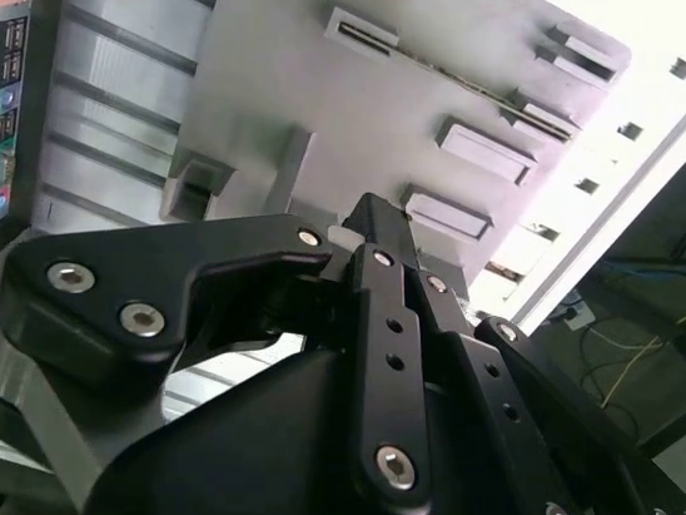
| pixel <513, 62> distance from viewpoint | 268 mm |
| camera-nearest of pixel <185, 152> and pixel <583, 462> | Pixel <583, 462> |
| straight-line distance pixel <654, 409> to pixel <583, 462> | 1875 mm |
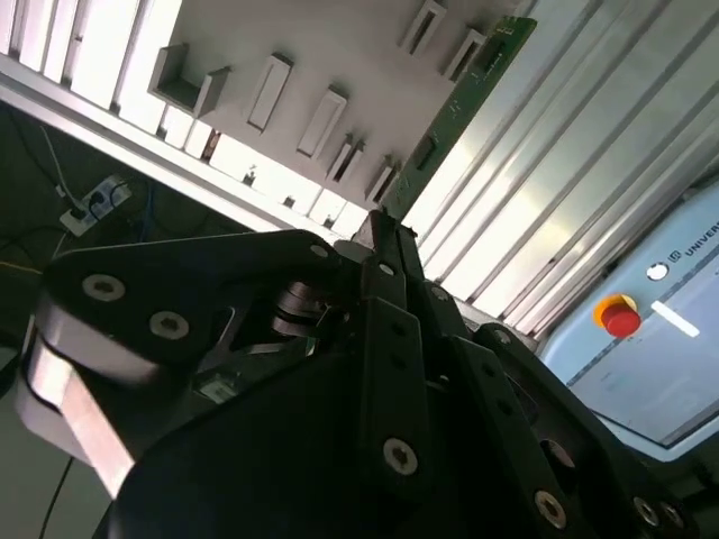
| pixel <346, 448> distance from viewpoint | 69 mm |
| camera-nearest of pixel <409, 61> and pixel <61, 363> | Pixel <61, 363> |
| straight-line distance pixel <61, 363> to pixel <409, 61> | 317 mm |
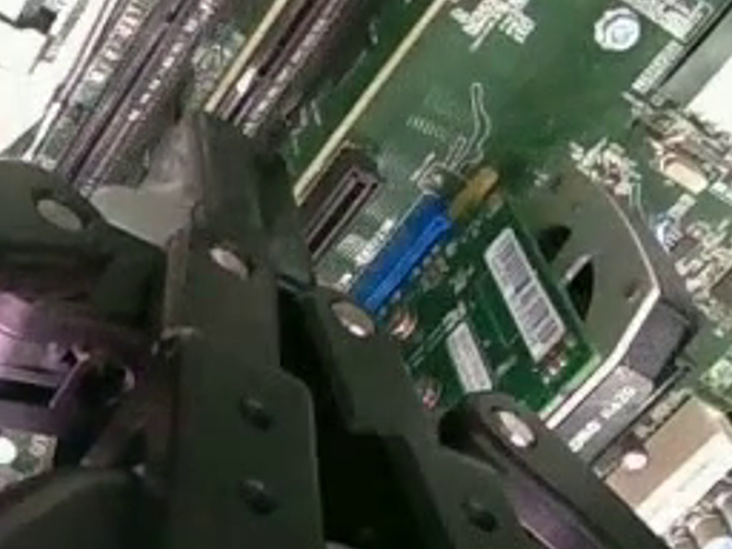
| pixel <4, 101> distance from viewpoint | 213 mm |
| camera-nearest of pixel <273, 215> and pixel <576, 72> | Pixel <273, 215> |
| straight-line distance pixel <464, 533> to pixel <4, 101> | 150 mm |
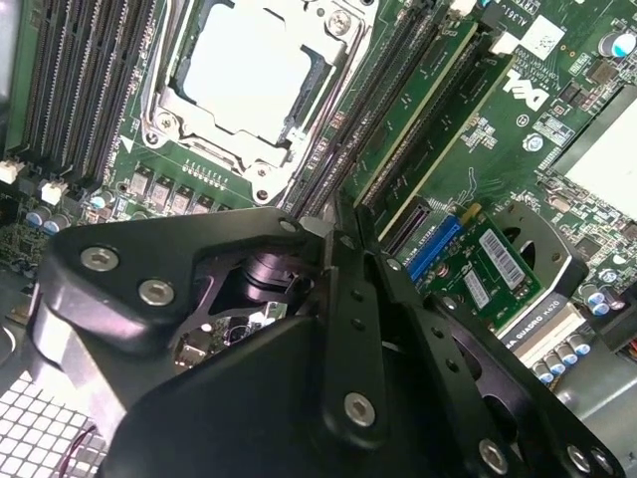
| pixel <36, 419> distance from viewpoint | 174 mm |
| straight-line distance pixel <17, 463> to pixel <72, 77> | 160 mm |
